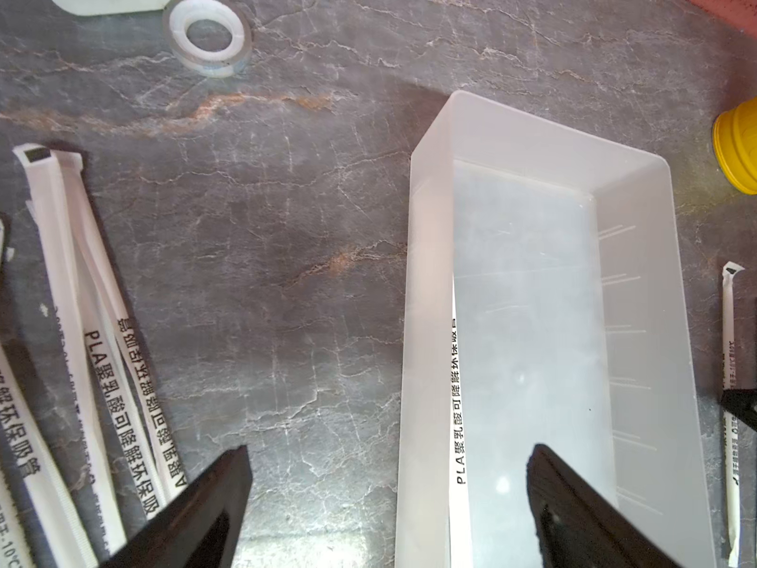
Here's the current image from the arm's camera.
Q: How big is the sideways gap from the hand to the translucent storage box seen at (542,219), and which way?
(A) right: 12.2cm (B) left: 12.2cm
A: A
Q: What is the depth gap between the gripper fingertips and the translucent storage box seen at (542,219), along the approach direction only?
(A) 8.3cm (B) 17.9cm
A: B
